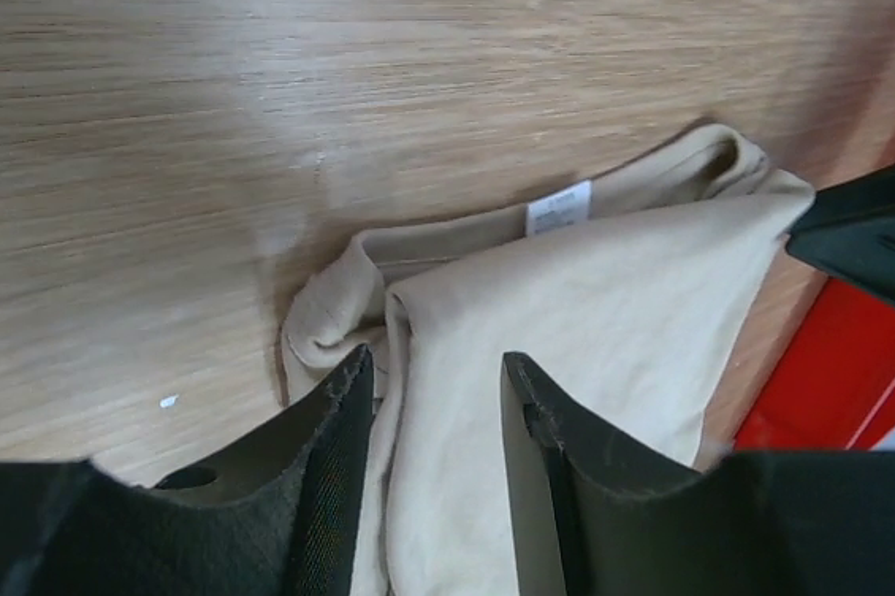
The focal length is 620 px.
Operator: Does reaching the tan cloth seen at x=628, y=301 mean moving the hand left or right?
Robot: right
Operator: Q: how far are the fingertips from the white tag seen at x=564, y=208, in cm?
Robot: 9.0cm
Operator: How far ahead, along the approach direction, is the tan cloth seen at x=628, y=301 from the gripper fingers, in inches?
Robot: 2.4in
